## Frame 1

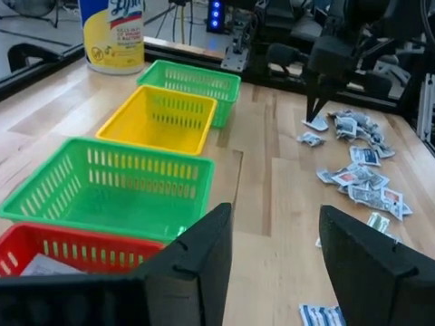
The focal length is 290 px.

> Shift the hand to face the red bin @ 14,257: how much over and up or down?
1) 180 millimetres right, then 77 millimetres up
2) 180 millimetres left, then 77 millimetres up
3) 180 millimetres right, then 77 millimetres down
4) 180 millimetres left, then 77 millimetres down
4) 180 millimetres left, then 77 millimetres down
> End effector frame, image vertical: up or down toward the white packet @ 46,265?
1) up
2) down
2) down
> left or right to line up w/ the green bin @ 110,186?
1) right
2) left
2) left
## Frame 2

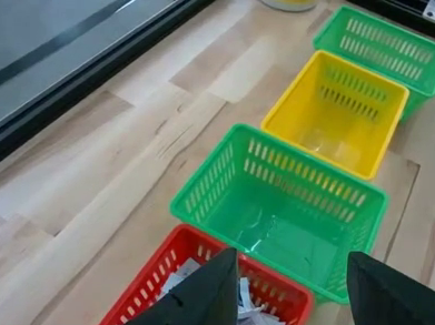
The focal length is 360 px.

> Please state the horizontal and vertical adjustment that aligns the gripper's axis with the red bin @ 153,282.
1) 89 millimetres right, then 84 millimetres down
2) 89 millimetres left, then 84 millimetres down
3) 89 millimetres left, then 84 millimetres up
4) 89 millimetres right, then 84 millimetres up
2) 89 millimetres left, then 84 millimetres down
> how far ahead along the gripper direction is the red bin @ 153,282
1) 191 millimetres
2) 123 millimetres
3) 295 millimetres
2) 123 millimetres
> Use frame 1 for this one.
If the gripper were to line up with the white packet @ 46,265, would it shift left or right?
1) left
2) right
1) left
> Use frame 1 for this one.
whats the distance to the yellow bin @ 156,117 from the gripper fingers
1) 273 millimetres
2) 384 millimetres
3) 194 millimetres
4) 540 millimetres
2) 384 millimetres
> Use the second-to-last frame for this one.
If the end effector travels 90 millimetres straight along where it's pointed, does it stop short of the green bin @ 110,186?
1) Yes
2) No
1) Yes
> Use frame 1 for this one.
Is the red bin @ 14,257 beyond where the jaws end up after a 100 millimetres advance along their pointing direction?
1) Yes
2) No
2) No
